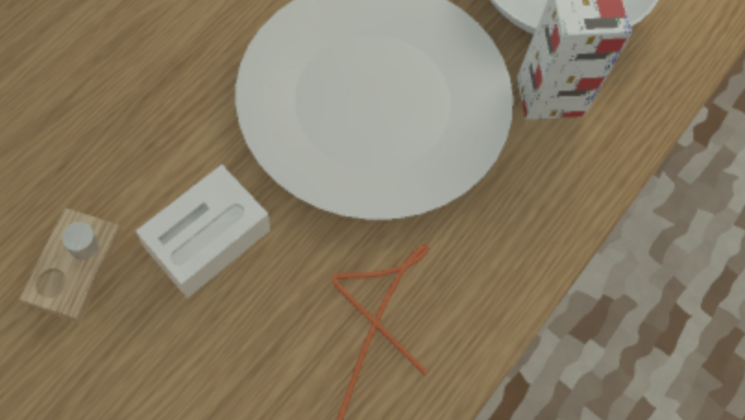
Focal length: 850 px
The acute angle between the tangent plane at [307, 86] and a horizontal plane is 0°.
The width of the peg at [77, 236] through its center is 0.025 meters.
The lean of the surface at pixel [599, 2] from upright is 90°.
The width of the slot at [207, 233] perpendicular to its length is 0.014 meters.
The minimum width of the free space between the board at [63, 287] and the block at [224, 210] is 0.023 meters.
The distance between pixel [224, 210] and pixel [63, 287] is 0.147 meters.
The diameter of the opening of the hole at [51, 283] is 0.025 meters.
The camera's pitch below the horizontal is 67°.
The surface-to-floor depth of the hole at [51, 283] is 0.007 meters.
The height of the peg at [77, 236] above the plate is 0.022 meters.
